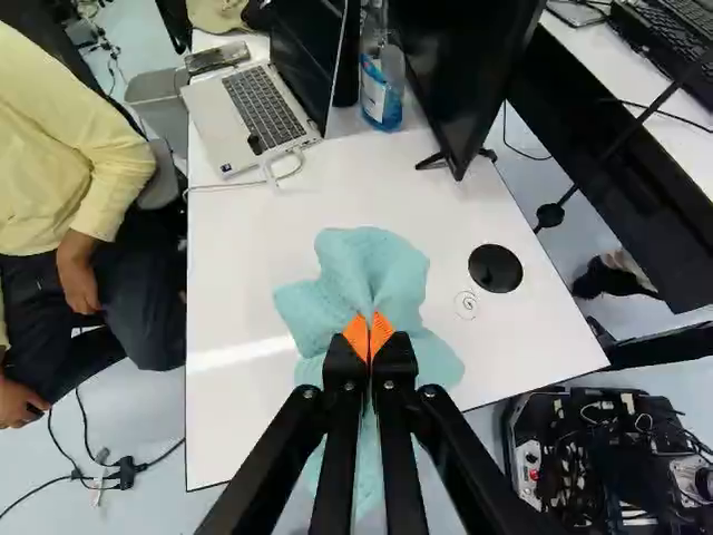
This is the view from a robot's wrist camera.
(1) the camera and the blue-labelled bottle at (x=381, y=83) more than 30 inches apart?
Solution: No
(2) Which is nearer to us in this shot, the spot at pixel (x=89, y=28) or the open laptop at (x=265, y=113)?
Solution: The open laptop at (x=265, y=113)
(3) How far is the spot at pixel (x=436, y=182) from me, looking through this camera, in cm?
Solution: Around 52.0 centimeters
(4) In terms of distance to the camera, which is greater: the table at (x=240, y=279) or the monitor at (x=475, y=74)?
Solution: The table
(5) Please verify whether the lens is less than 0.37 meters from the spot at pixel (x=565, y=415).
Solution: No
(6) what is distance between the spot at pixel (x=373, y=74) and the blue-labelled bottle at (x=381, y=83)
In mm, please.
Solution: Around 22 millimeters
